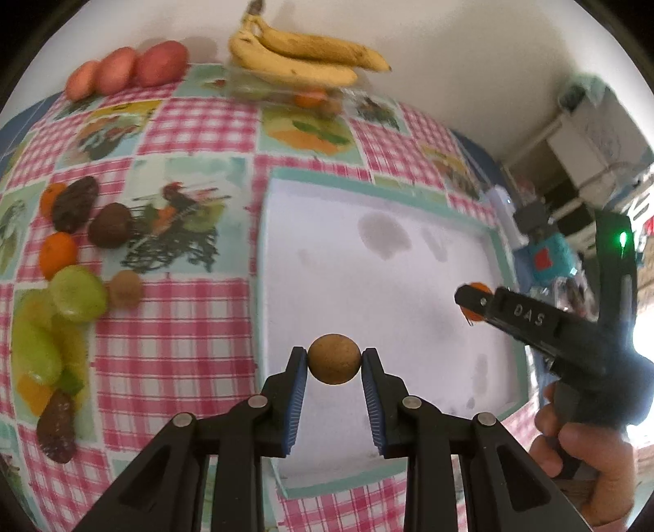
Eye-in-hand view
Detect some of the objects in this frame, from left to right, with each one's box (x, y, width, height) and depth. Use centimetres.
1. clear plastic container: [225, 65, 125, 53], 20.2 cm
2. white tray: [257, 169, 270, 329], 21.9 cm

